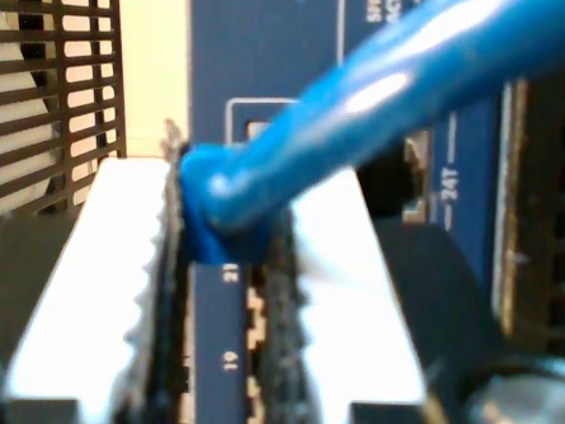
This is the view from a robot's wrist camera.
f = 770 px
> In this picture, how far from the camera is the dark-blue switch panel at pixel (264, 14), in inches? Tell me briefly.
Roughly 4.3 in.
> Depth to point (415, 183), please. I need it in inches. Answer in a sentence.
It's about 4.4 in away.
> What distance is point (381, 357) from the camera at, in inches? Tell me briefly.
Close to 2.7 in.
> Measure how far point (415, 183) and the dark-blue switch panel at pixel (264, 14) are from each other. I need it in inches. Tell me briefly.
approx 1.3 in
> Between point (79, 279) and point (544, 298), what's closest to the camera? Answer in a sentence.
Point (79, 279) is closer to the camera.
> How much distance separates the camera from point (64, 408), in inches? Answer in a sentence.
That's 2.5 in.
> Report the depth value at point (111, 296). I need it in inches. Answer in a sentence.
The depth is 3.0 in.
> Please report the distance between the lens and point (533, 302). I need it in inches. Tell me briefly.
Roughly 4.1 in.
